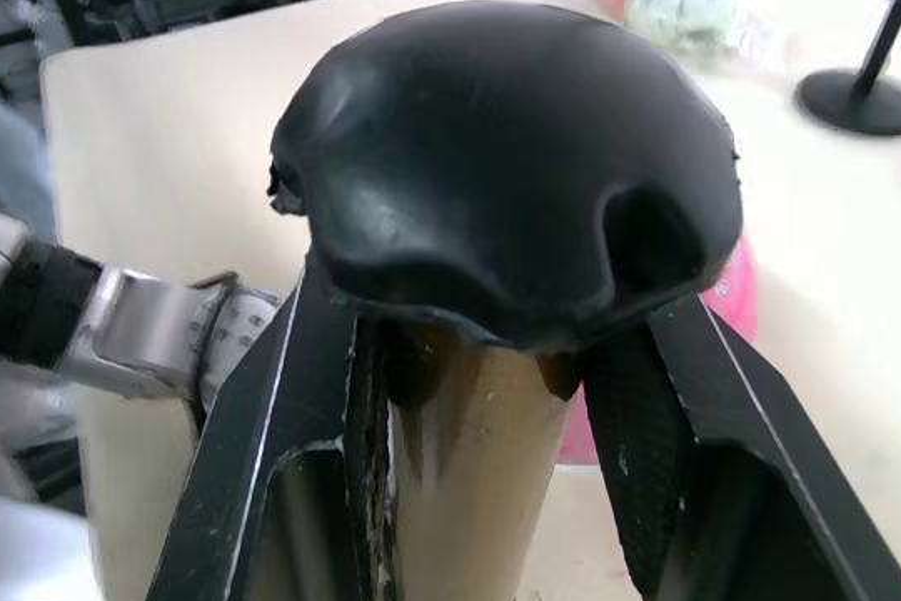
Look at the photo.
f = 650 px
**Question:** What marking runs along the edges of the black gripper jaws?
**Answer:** Thin, light lines

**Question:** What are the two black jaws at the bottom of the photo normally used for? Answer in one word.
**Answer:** Gripping

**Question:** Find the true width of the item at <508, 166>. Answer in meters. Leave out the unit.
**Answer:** 0.047

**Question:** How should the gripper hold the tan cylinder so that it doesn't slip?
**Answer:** Close the jaws firmly and evenly on both sides of it, without crushing it.

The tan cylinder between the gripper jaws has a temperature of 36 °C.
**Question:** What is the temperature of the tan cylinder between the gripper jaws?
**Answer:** The tan cylinder's temperature is 36 °C.

